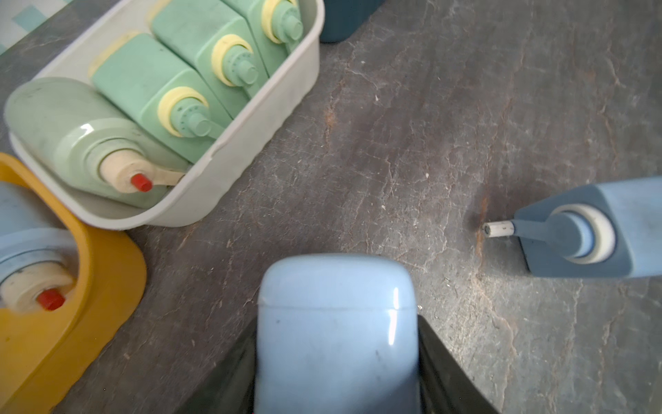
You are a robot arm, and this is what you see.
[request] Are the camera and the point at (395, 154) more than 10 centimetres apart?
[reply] Yes.
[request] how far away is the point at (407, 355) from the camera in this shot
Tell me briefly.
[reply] Approximately 7.1 centimetres.
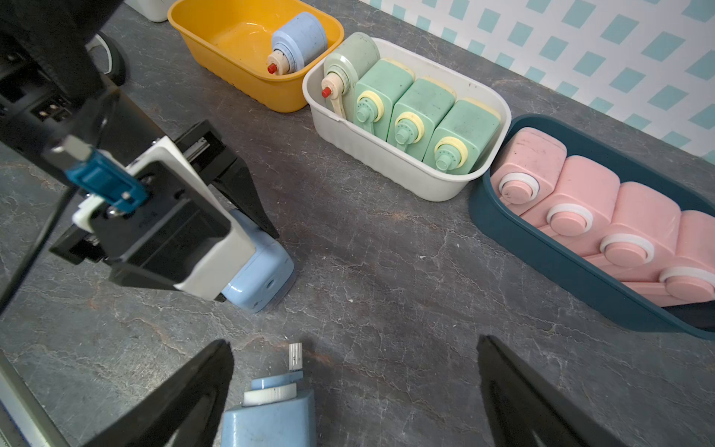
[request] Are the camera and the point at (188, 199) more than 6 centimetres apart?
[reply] Yes.
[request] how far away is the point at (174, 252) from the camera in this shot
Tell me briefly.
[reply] Approximately 10.2 centimetres.
